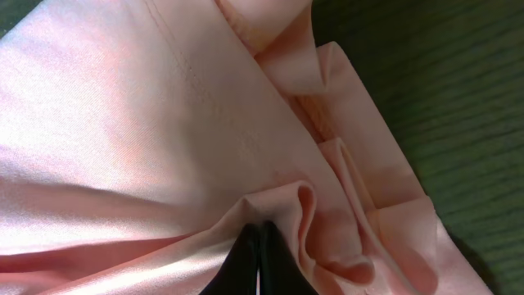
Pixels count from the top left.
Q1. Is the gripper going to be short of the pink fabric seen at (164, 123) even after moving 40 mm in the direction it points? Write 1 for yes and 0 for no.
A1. 0

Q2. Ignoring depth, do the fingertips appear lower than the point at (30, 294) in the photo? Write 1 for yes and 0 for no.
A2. 0.

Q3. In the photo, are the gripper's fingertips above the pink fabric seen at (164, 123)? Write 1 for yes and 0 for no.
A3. 0.

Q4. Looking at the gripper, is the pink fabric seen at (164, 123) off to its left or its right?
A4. Left.

